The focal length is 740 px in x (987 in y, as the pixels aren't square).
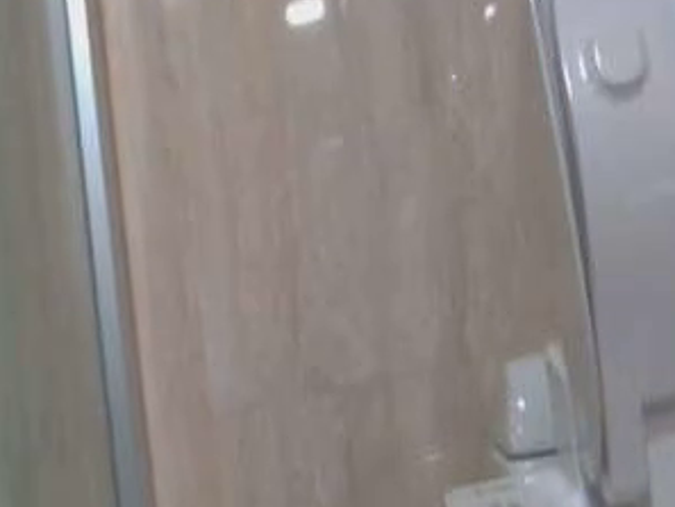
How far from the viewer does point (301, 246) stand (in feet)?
2.816

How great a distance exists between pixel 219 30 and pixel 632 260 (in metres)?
0.580

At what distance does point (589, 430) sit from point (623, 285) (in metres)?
0.070

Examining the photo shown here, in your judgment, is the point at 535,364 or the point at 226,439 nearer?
the point at 535,364

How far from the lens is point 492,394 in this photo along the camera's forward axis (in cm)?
82.7

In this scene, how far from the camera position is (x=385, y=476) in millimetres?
815

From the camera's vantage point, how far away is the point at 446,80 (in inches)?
34.55

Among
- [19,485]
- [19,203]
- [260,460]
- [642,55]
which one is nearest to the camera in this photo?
[642,55]

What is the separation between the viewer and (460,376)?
830 millimetres

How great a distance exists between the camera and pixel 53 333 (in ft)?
2.479

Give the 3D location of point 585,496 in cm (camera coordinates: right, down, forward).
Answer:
(15.3, 11.5, 47.1)

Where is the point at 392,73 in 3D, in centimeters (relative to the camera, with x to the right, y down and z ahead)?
(5.8, -15.3, 88.2)

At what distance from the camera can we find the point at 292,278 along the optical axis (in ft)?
2.801

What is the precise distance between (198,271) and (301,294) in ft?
0.398

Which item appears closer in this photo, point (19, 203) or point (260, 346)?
point (19, 203)

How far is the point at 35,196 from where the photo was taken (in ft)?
2.519

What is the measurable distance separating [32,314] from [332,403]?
1.076 feet

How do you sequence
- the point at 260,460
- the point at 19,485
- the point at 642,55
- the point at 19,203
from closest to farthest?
the point at 642,55 < the point at 19,485 < the point at 19,203 < the point at 260,460

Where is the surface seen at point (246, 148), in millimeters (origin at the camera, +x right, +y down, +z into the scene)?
(-111, -91, 878)

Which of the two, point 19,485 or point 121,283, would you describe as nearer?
point 19,485

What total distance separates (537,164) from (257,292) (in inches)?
13.01

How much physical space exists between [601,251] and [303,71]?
0.498 metres

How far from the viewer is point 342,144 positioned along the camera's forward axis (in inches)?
34.38
